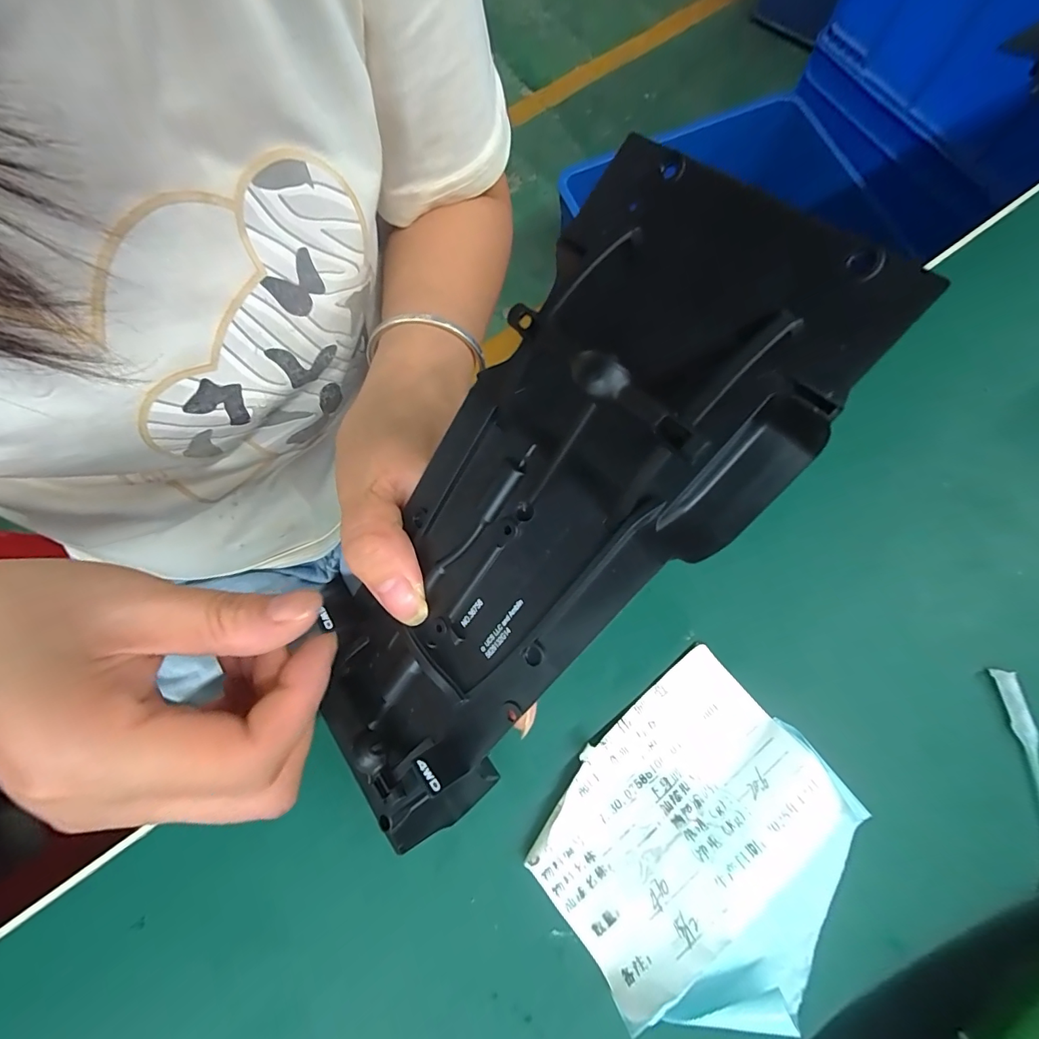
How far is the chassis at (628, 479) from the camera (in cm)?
11.5
